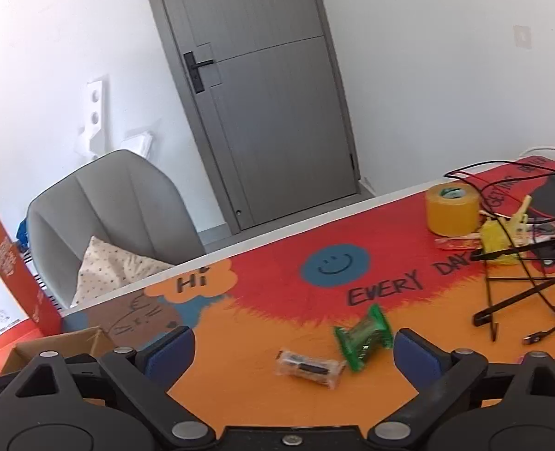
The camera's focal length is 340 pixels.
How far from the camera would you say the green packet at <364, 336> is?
304 millimeters

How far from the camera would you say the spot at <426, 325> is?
326 millimeters

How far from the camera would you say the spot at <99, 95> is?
1570 millimeters

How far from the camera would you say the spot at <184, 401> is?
325 millimeters

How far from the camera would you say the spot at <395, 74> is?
1207 millimeters

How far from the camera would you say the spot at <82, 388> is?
77 millimeters

